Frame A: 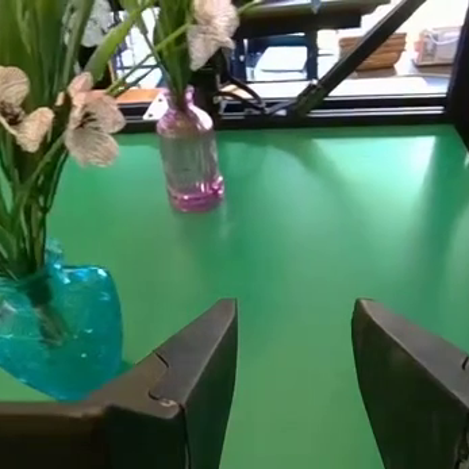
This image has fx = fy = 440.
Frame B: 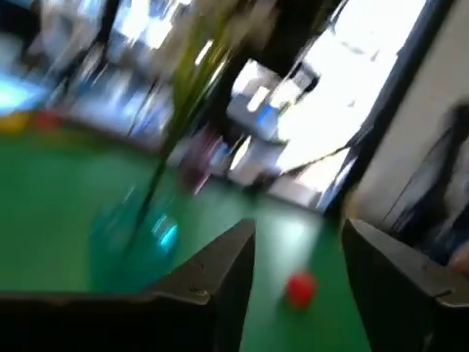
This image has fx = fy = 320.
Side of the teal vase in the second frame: left.
